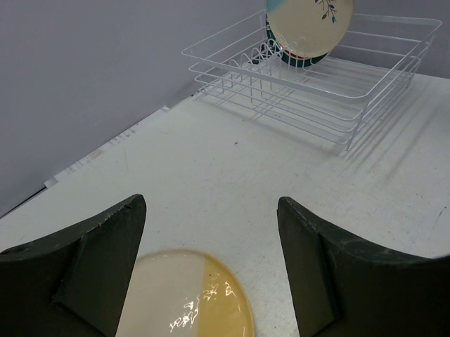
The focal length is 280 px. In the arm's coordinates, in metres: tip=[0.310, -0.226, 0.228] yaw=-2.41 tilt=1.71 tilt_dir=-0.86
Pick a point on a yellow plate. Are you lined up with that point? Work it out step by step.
Yellow plate: pixel (185, 294)
Where the gripper would land if lowered straight down: (249, 334)
Gap right in the picture ≈ -0.075 m
Gap up in the picture ≈ 0.046 m
Picture right, in the arm's axes = (cos(yaw), sin(yaw)) = (cos(-2.41), sin(-2.41)) = (-0.744, -0.668)
Picture up, in the arm's axes = (-sin(yaw), cos(yaw)) = (0.668, -0.744)
Move = gap right · picture right + gap up · picture up = -0.075 · (-0.744, -0.668) + 0.046 · (0.668, -0.744) = (0.087, 0.016) m
New position = tip + move = (0.310, -0.226) + (0.087, 0.016) = (0.397, -0.210) m
Distance to move = √(0.087² + 0.016²) = 0.088 m
Lined up (within 0.02 m)? 0.088 ≥ 0.02, so no
